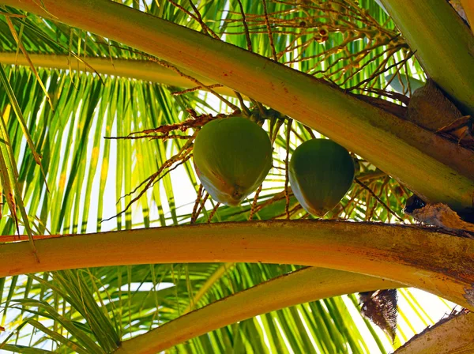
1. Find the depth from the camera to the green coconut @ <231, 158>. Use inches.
99
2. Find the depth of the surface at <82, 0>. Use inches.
95
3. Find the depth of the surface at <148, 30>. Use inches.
95
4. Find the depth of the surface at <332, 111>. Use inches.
94
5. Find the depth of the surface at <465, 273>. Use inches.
89
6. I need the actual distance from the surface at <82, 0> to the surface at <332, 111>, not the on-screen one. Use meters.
0.66
